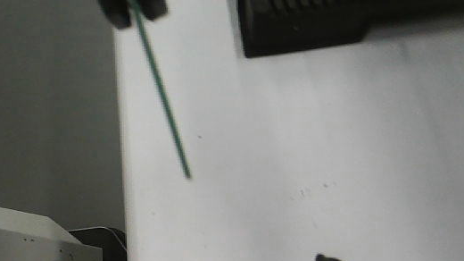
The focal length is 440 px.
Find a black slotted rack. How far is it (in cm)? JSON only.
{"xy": [291, 11], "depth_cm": 32.7}
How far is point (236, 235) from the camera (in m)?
0.30
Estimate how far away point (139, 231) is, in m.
0.30
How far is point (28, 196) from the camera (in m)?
1.17
